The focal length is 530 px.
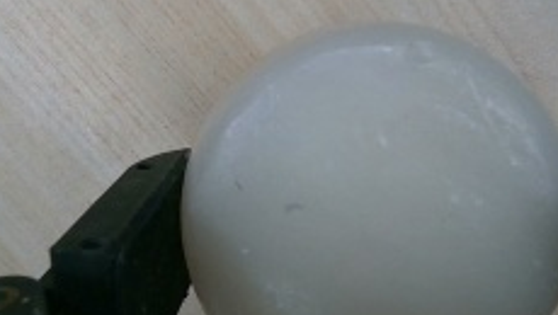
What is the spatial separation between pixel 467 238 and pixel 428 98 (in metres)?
0.02

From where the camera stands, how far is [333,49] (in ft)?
0.25

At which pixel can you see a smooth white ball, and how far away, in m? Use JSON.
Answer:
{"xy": [382, 226], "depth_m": 0.075}

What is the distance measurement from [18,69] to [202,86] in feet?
0.15

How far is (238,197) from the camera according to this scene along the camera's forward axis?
7.9cm

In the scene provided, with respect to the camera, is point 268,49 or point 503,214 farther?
point 268,49

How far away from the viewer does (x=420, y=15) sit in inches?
5.05

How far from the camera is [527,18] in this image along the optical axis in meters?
0.13

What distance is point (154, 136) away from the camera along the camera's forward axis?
0.14m

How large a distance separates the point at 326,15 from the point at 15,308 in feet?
0.31

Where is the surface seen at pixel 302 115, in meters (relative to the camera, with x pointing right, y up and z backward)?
(0.003, 0.006, -0.076)

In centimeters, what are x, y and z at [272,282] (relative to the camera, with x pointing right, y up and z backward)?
(-0.1, -1.9, -7.9)

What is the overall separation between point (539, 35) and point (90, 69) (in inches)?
4.42

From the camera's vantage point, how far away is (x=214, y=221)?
81 millimetres

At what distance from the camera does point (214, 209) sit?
81mm

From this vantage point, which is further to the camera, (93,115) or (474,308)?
(93,115)

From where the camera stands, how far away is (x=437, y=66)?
75 mm
